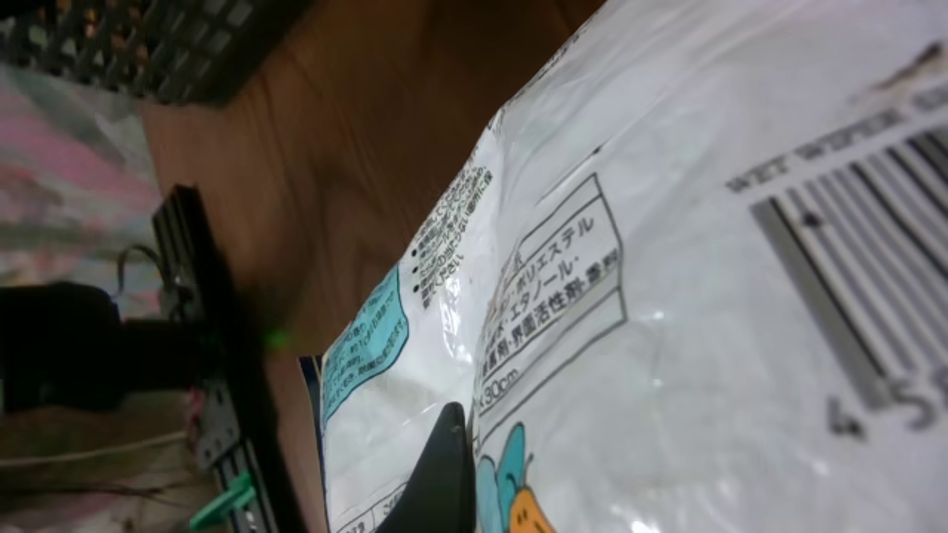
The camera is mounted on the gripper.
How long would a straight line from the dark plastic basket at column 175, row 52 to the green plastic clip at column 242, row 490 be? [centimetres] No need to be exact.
roughly 40 cm
